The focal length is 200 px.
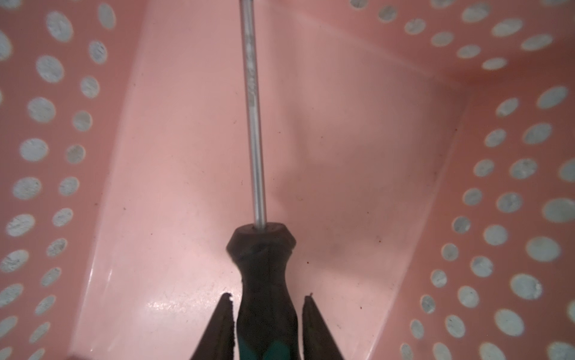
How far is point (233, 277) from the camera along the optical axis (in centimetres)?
13.1

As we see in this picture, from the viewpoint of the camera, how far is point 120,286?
126 mm

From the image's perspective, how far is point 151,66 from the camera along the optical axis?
115mm

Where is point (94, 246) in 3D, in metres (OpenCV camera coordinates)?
(-0.113, 0.034, 0.122)

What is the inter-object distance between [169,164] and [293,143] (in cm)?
7.6

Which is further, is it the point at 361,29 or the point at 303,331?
the point at 361,29

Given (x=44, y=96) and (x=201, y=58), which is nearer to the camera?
(x=44, y=96)

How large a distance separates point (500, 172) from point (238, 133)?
0.139 meters

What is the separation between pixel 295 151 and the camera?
0.124 m

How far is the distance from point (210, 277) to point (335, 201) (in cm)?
9.2

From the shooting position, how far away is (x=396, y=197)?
0.427 feet

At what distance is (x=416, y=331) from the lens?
0.121 meters

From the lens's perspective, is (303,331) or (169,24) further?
(169,24)

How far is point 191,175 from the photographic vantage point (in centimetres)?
12.2

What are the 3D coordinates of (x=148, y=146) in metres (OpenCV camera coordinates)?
(-0.078, -0.022, 0.119)

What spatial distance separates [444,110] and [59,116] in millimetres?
203

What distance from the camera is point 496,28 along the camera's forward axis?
8.7 cm

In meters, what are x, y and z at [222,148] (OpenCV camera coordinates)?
(-0.035, -0.022, 0.122)

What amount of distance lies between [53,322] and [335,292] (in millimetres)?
166

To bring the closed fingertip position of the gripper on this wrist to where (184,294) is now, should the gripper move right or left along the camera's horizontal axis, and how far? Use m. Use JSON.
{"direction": "left", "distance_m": 0.061}

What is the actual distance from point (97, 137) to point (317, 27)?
0.134 metres

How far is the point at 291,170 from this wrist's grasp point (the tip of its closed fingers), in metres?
0.067

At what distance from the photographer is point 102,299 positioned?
12.6cm

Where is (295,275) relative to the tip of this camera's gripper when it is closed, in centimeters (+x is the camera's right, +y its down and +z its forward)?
(1.1, 0.5, 3.9)

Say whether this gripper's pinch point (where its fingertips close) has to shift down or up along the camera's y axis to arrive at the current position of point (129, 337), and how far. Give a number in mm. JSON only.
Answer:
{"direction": "down", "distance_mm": 40}
